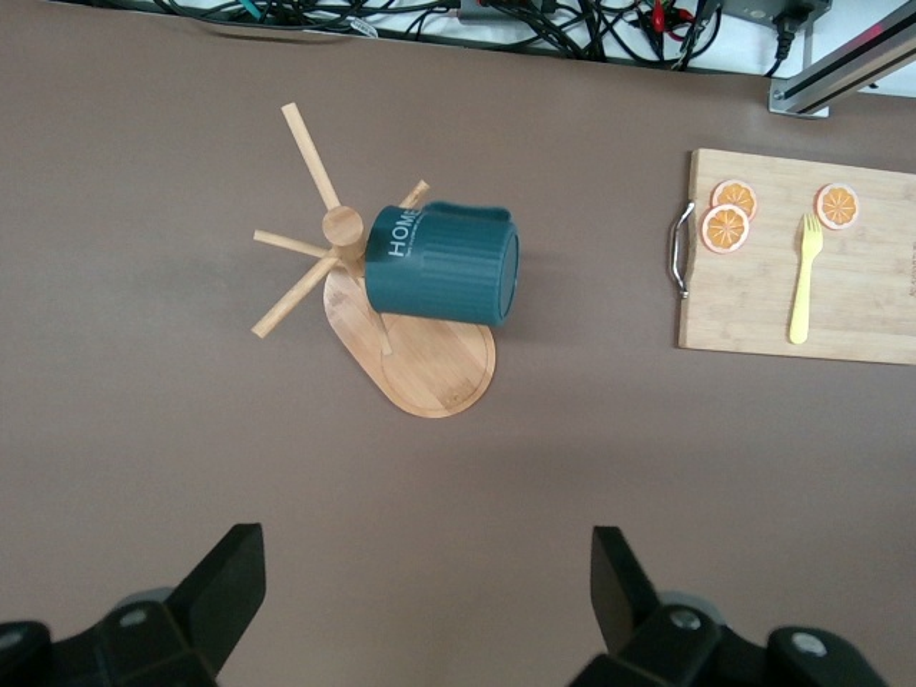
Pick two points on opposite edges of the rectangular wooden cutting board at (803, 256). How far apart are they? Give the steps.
Actual span ~ 23.8 cm
Edges: (796, 356), (810, 162)
Apparent span = sqrt((810 - 796)**2 + (356 - 162)**2) = 195 px
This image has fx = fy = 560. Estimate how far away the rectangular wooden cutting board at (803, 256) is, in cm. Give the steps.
Depth = focal length * actual span / apparent span = 560 * 23.8 / 195 = 68.3 cm
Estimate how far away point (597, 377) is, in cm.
65.9
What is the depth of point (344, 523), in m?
0.62
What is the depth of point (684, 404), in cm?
67.4
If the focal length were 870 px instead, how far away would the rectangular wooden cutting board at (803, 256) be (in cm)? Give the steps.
Depth = focal length * actual span / apparent span = 870 * 23.8 / 195 = 106.2 cm
